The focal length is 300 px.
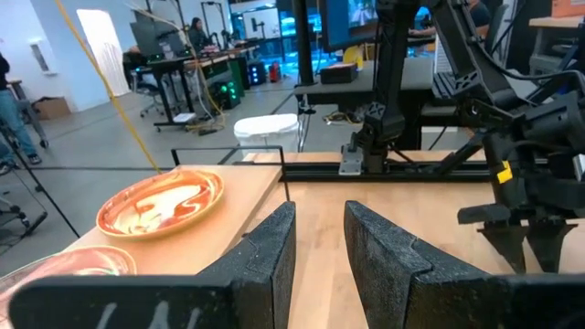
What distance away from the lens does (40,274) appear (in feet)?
0.95

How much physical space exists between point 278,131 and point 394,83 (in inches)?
52.59

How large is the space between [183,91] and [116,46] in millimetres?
1955

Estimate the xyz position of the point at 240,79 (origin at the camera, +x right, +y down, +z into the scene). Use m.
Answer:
(-0.974, -1.580, 5.325)

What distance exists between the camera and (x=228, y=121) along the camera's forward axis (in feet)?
13.59

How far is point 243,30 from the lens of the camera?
5150 mm

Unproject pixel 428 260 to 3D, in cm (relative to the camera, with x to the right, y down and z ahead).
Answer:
(2.8, 2.0, 6.3)

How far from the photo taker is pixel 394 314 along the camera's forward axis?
0.07 meters

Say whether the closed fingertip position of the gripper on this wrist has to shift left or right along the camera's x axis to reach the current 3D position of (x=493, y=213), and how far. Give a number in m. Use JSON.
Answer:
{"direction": "right", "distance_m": 0.239}

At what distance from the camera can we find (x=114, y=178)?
2879 millimetres

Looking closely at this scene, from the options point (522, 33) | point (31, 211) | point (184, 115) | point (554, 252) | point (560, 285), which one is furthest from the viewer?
point (184, 115)

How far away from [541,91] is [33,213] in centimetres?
326.6

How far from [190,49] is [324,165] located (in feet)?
13.30

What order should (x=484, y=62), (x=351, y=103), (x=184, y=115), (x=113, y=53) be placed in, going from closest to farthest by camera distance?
1. (x=484, y=62)
2. (x=351, y=103)
3. (x=184, y=115)
4. (x=113, y=53)

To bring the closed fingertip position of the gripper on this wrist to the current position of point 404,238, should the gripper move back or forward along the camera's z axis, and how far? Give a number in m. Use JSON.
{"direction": "back", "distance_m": 0.035}

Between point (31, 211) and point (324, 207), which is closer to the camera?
point (324, 207)

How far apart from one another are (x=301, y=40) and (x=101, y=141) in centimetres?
402.2

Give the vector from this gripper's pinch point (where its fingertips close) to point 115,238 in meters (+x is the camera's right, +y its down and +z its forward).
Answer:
(-0.206, 0.058, 0.210)

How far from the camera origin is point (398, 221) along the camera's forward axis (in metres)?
0.55

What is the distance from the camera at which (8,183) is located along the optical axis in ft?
9.94

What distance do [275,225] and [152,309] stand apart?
51 millimetres

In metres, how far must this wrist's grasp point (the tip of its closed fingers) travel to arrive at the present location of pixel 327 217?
0.49

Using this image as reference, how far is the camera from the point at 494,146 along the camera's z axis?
1.406 feet

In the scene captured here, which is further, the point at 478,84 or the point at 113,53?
the point at 113,53

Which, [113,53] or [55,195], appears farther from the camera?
[113,53]

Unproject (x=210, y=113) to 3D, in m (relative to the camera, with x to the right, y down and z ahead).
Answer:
(-1.241, -0.793, 4.355)

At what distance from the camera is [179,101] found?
4354 millimetres
